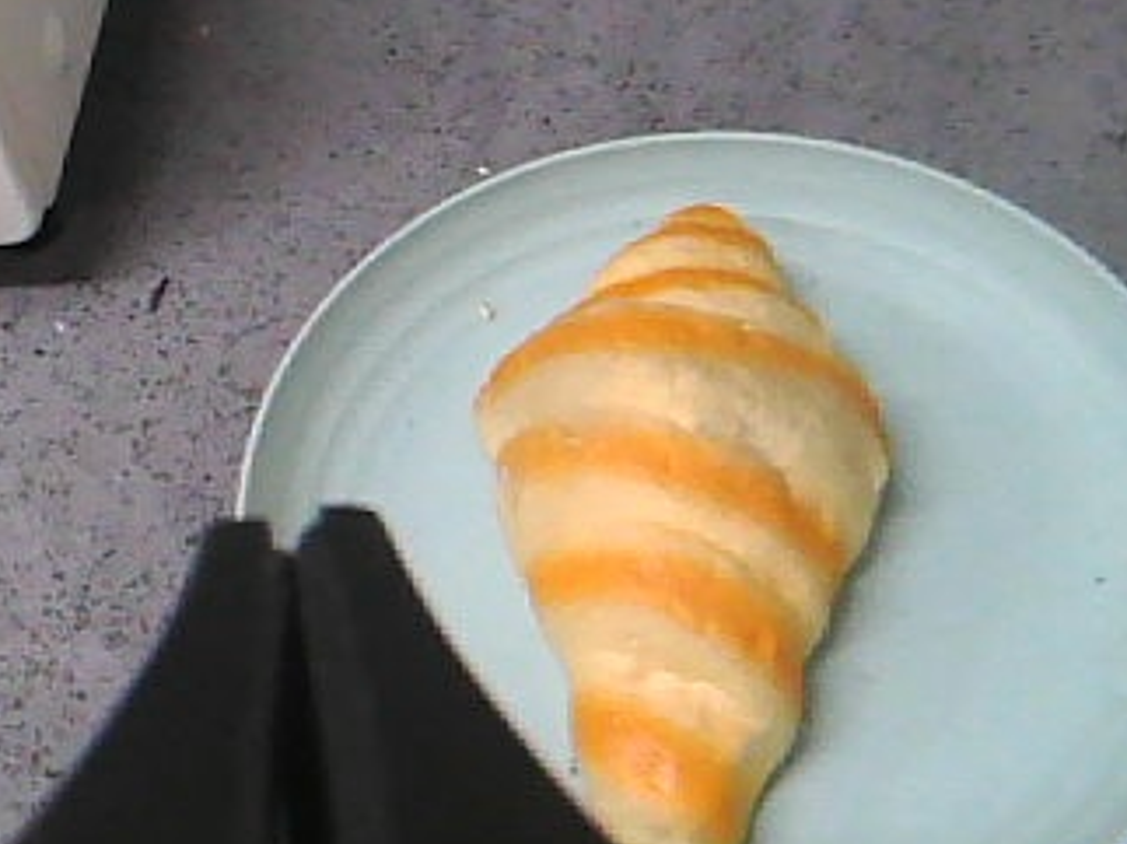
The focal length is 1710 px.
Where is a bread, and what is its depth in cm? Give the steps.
Position in the image: (687, 443)
Opposite edges: (625, 249), (780, 762)
Size in the image = √((780 - 625)² + (762 - 249)²) = 536 px
Actual size ≈ 11.3 cm
Depth = focal length · actual size / size in the image = 1710 · 11.3 / 536 = 36.1 cm
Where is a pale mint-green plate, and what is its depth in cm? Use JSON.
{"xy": [1020, 688], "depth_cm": 33.5}
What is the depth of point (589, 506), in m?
0.34
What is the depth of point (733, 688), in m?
0.32
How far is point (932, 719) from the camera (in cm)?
33.5
